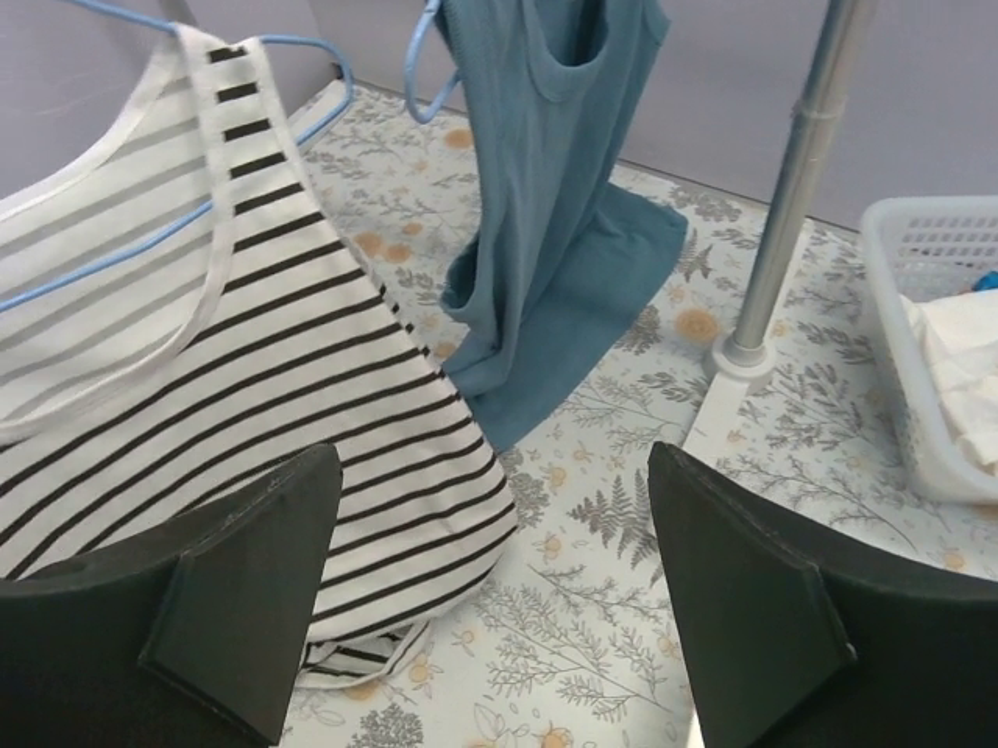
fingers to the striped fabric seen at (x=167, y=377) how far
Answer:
The striped fabric is 224 mm away.
